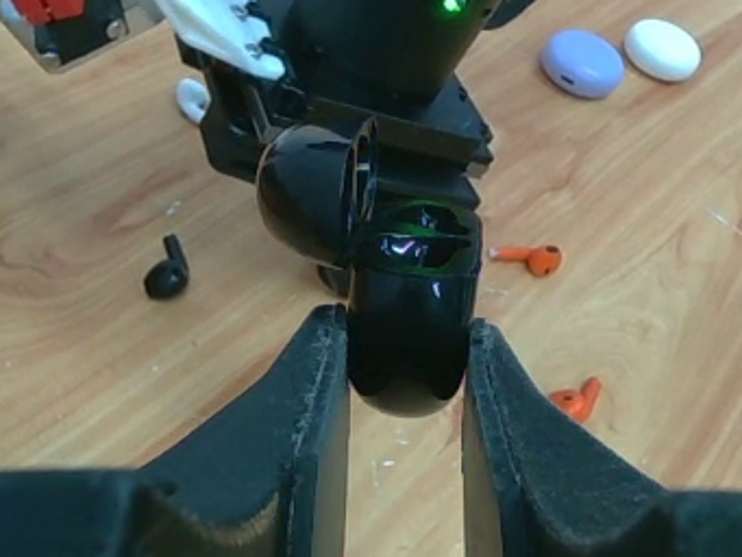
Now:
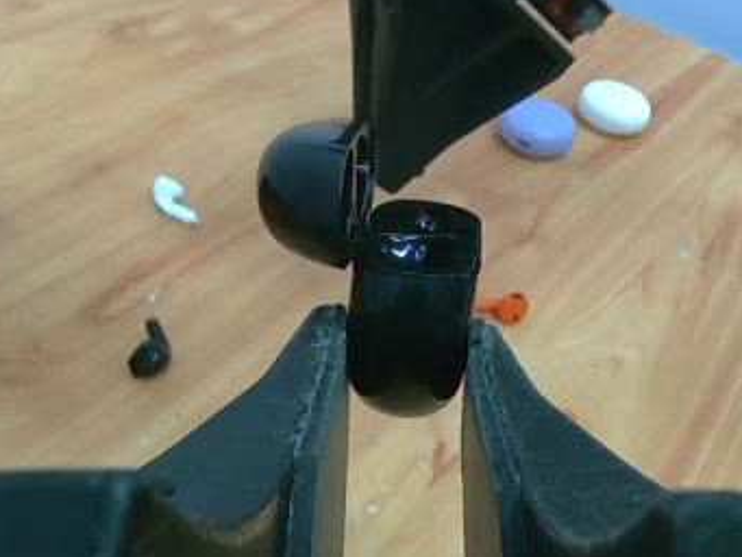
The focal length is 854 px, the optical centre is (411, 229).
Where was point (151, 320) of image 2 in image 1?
[169, 237]
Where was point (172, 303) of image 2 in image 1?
[193, 218]
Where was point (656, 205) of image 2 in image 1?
[695, 161]
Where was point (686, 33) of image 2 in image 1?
out of view
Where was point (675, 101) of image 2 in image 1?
[724, 48]
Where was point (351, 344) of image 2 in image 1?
on the gripper
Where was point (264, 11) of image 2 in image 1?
out of view
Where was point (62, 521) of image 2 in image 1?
on the gripper
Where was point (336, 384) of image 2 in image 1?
on the gripper
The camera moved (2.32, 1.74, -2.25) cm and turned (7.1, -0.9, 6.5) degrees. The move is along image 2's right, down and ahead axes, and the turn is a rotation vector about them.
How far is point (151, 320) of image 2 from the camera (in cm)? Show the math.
In image 1: (169, 237)
Lens distortion: small
With the camera's turn undone = (169, 237) rotated by (-7.1, 0.9, -6.5) degrees = (189, 370)
Parallax in y = 370 - 320 = 50 px
Pixels from centre = 370 - 229 = 141 px
Depth = (focal length * move down - pixels from centre * move ahead) / parallax = (854 * 1.74 - 141 * (-2.25)) / 50 = (1485.96 - (-317.25)) / 50 = 1803.21 / 50 = 36.1 cm
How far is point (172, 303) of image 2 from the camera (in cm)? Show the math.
In image 1: (193, 218)
Lens distortion: small
With the camera's turn undone = (193, 218) rotated by (-7.1, 0.9, -6.5) degrees = (212, 348)
Parallax in y = 348 - 303 = 45 px
Pixels from centre = 348 - 229 = 119 px
Depth = (focal length * move down - pixels from centre * move ahead) / parallax = (854 * 1.74 - 119 * (-2.25)) / 45 = (1485.96 - (-267.75)) / 45 = 1753.71 / 45 = 39.0 cm
